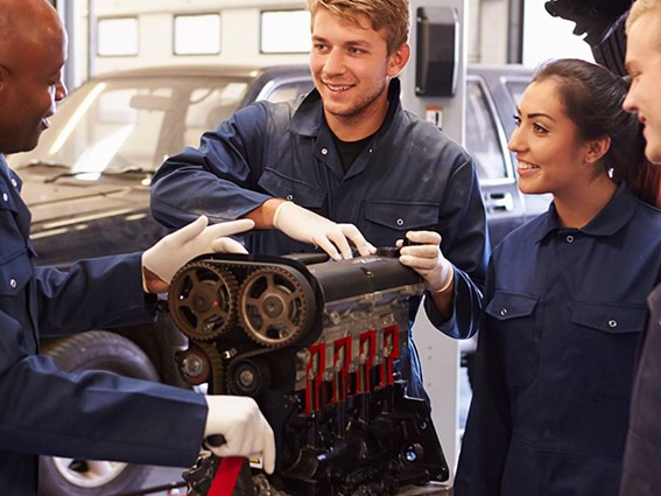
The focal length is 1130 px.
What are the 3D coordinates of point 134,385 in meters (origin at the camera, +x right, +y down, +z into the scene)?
(-0.36, 0.25, 2.08)

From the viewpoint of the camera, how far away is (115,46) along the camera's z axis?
48.8 ft

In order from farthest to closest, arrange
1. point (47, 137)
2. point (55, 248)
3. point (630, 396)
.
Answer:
point (47, 137)
point (55, 248)
point (630, 396)

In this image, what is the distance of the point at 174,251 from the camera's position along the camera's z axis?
2.53 metres

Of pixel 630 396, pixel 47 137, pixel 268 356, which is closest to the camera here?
pixel 268 356

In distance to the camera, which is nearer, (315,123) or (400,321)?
(400,321)

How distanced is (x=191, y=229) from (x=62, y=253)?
9.29 ft

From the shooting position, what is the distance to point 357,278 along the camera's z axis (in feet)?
7.00

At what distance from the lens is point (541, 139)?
2617 millimetres

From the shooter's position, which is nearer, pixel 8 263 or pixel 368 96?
pixel 8 263

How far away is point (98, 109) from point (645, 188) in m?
4.44

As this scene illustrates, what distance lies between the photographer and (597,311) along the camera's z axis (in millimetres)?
2470

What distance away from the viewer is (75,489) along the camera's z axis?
5.09 meters

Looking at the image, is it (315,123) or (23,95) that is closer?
(23,95)

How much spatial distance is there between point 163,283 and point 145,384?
0.53 meters

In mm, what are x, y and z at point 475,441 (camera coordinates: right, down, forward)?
(332, 445, 2602)

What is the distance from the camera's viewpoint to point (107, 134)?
6.32m

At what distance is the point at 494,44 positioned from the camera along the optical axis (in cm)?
1340

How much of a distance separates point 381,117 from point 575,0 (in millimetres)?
715

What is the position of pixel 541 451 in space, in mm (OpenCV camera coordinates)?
(462, 444, 2477)

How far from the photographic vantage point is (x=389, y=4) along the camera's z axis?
279cm

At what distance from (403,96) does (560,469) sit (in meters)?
2.66

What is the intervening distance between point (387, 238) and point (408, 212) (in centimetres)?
8
